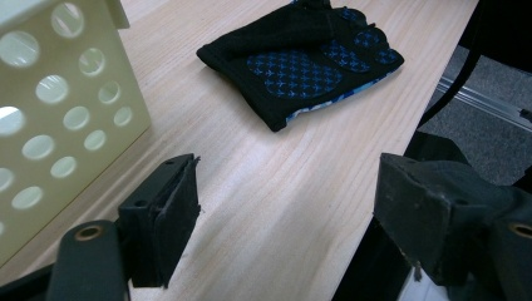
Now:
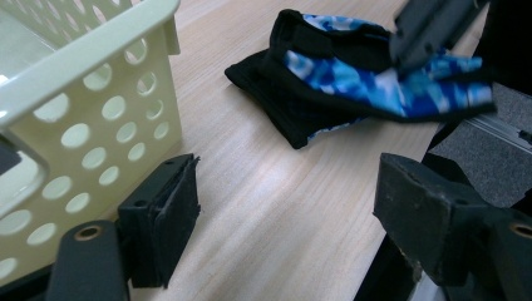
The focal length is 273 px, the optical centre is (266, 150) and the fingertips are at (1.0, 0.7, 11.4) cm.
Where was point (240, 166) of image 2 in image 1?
[214, 152]
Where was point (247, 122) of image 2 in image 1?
[223, 105]
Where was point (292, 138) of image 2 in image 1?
[271, 120]
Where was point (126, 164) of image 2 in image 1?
[83, 154]
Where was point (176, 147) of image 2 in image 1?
[145, 135]
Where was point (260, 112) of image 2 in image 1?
[236, 94]
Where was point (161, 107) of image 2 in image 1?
[117, 89]
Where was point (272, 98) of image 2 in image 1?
[248, 78]
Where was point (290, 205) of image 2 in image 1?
[268, 191]
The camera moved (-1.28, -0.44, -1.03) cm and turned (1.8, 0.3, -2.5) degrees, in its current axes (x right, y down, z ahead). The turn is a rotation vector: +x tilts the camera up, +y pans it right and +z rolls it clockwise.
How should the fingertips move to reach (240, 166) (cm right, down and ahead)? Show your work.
Same point in image 1: (214, 152)
Lens distortion: small
With the camera's turn undone = (214, 152) rotated by (-1.8, -0.3, 2.5) degrees = (212, 158)
Disparity in x = 212 - 240 = -28 px
Pixels from centre = 212 - 266 = -54 px
Depth = (focal length × move right - pixels from centre × move ahead) / disparity = (273 × (-1.28) - (-54) × (-1.03)) / (-28) = (-349.44 - 55.62) / (-28) = -405.06 / (-28) = 14.5 cm
Right of the camera = (x - centre x) × depth / focal length = (240 - 266) × 14.5 / 273 = -1.4 cm
Down from the camera = (y - centre y) × depth / focal length = (166 - 150) × 14.5 / 273 = 0.8 cm
Offset = (right, down, depth) - fingertips = (-1.4, 0.8, 14.5) - (1.0, 0.7, 11.4) = (-2.4, 0.1, 3.1) cm
If I closed now, would that point be between the fingertips? no
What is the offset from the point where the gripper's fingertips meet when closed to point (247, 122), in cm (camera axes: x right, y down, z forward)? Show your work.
Same point in image 1: (223, 105)
Lens distortion: small
With the camera's turn undone = (223, 105) rotated by (-1.8, -0.3, 2.5) degrees = (224, 112)
Disparity in x = 224 - 247 = -23 px
Pixels from centre = 224 - 266 = -42 px
Depth = (focal length × move right - pixels from centre × move ahead) / disparity = (273 × (-1.28) - (-42) × (-1.03)) / (-23) = (-349.44 - 43.26) / (-23) = -392.7 / (-23) = 17.1 cm
Right of the camera = (x - centre x) × depth / focal length = (247 - 266) × 17.1 / 273 = -1.2 cm
Down from the camera = (y - centre y) × depth / focal length = (122 - 150) × 17.1 / 273 = -1.8 cm
Offset = (right, down, depth) - fingertips = (-1.2, -1.8, 17.1) - (1.0, 0.7, 11.4) = (-2.2, -2.5, 5.7) cm
If I closed now, would that point be between the fingertips? no
